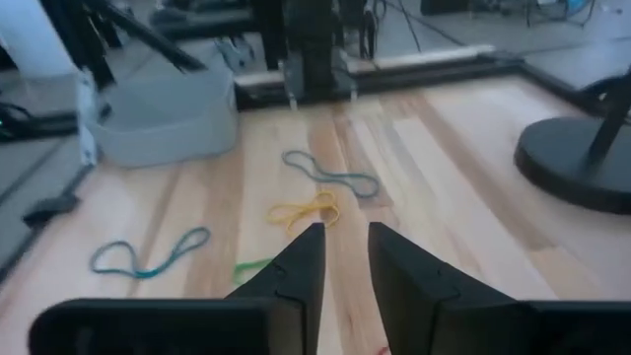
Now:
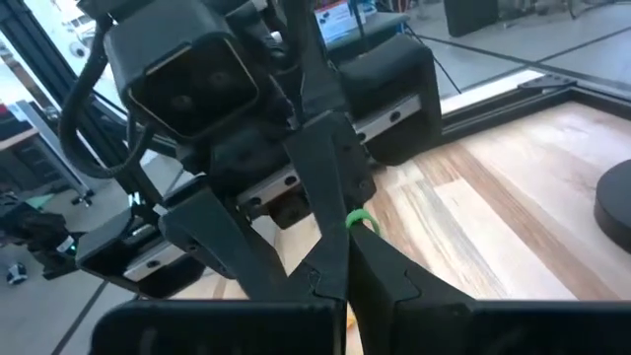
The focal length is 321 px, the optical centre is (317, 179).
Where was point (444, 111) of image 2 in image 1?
[409, 62]
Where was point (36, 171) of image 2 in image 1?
out of view
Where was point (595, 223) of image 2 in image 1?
[513, 162]
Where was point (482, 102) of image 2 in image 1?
[445, 60]
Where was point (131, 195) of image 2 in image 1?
[80, 71]
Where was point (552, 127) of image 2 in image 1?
[497, 91]
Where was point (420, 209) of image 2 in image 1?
[375, 135]
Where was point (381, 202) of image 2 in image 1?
[341, 123]
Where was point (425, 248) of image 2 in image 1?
[375, 164]
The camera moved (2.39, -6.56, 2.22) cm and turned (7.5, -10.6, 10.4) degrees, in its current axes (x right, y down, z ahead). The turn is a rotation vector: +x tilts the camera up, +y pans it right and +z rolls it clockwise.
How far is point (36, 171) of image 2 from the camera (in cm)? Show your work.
Same point in image 1: out of view, so can't triangulate
Depth by eye ~ 355.4 cm
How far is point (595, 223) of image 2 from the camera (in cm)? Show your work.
Same point in image 1: (513, 162)
Lens distortion: small
With the camera's turn undone = (513, 162) rotated by (-7.5, 10.6, -10.4) degrees = (601, 159)
Parallax in y = 159 - 223 = -64 px
Pixels from centre = 159 - 179 = -20 px
Depth = (focal length * move down - pixels from centre * move ahead) / parallax = (321 * (-6.56) - (-20) * 2.22) / (-64) = (-2105.76 - (-44.4)) / (-64) = -2061.36 / (-64) = 32.2 cm
